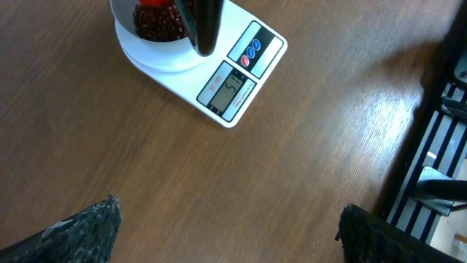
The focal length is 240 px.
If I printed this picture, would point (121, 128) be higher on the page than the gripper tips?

Yes.

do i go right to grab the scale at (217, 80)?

No.

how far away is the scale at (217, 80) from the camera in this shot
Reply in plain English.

In this image, the depth of the scale at (217, 80) is roughly 31.7 centimeters.

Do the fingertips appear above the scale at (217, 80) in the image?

No.

